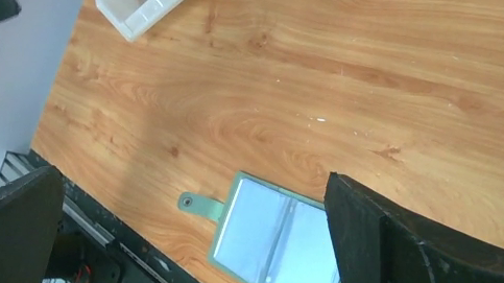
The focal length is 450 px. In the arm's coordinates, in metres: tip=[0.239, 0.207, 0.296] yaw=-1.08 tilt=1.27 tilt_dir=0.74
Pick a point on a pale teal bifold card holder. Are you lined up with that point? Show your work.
Pale teal bifold card holder: pixel (270, 250)
Where the gripper would land if lowered vertically: (427, 228)
Error right in the picture ≈ -0.144 m
Error up in the picture ≈ -0.014 m
Picture right, in the arm's axes = (cos(yaw), sin(yaw)) = (cos(-1.08), sin(-1.08)) = (0.471, -0.882)
Picture up, in the arm's axes = (-sin(yaw), cos(yaw)) = (0.882, 0.471)
Move = error right × picture right + error up × picture up = -0.144 × (0.471, -0.882) + (-0.014) × (0.882, 0.471) = (-0.080, 0.120) m
New position = tip + move = (0.239, 0.207) + (-0.080, 0.120) = (0.159, 0.327) m
Length of the move = √((-0.080)² + 0.120²) = 0.144 m
Lined up (within 0.02 m)? 0.144 ≥ 0.02, so no
